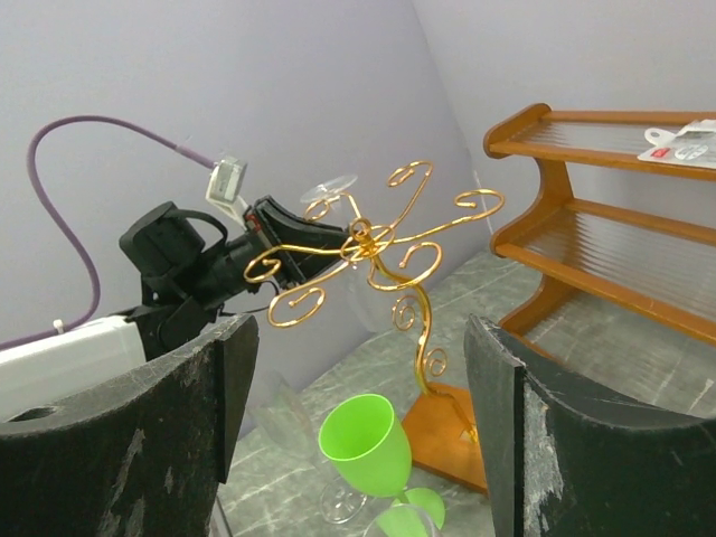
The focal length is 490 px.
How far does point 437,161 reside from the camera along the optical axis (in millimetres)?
935

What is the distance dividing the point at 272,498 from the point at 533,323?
45.8 cm

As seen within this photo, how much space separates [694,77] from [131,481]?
0.663 m

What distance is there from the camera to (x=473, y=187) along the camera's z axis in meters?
0.990

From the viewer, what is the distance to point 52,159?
0.659m

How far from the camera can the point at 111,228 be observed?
70.6cm

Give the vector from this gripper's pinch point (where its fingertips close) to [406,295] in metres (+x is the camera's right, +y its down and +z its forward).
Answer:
(0.052, 0.011, 0.372)

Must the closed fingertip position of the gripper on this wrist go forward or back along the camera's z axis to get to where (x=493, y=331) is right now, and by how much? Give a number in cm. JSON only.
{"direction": "back", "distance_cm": 2.7}

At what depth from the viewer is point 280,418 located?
547 millimetres

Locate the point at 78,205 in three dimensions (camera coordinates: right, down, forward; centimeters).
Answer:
(-38.5, -8.7, 68.2)

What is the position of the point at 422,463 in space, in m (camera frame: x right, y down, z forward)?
(0.080, 0.243, 0.601)

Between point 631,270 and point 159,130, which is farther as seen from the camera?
point 159,130

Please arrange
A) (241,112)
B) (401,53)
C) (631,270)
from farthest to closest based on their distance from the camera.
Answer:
(401,53) → (241,112) → (631,270)

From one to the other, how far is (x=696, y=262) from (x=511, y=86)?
412 millimetres

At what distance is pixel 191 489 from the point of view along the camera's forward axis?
0.105 meters

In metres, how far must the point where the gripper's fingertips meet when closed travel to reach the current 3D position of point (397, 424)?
0.362

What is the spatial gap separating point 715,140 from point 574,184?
0.350 metres

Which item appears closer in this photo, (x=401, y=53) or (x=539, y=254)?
(x=539, y=254)

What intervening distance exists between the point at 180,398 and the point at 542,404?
7.0 centimetres

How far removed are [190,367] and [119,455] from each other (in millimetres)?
31

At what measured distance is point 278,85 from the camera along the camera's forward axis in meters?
0.768

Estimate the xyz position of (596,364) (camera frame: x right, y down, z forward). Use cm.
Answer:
(31.5, 12.6, 62.5)

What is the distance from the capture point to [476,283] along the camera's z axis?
2.969 feet

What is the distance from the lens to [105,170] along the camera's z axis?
2.254 ft

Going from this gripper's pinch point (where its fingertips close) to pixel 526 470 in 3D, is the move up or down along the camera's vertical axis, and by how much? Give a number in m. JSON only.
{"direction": "down", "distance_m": 0.019}

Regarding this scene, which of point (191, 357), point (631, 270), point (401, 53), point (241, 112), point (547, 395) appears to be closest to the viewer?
point (547, 395)

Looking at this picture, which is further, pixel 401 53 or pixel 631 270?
pixel 401 53
